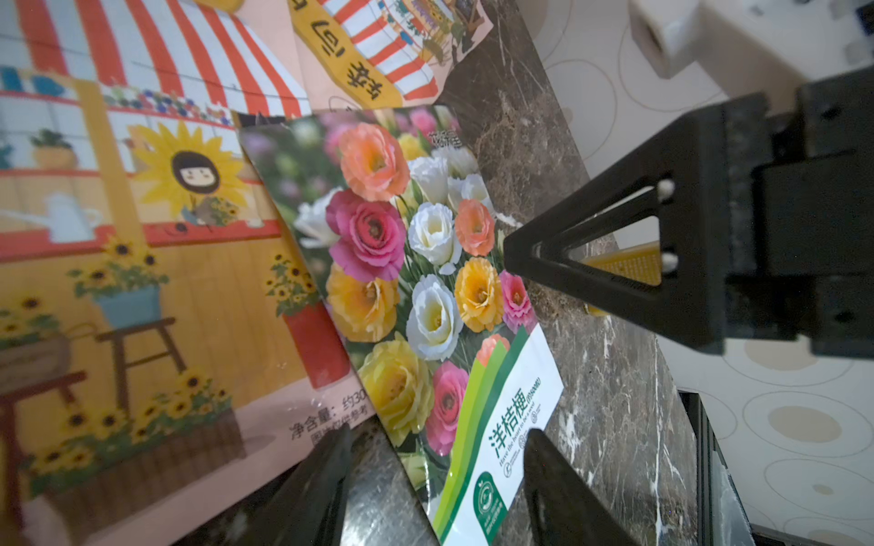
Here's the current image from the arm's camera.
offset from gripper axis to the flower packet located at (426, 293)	left: 0.003 metres and up: 0.022 metres
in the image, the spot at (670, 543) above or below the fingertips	below
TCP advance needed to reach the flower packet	0.050 metres
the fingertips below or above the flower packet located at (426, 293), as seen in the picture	below
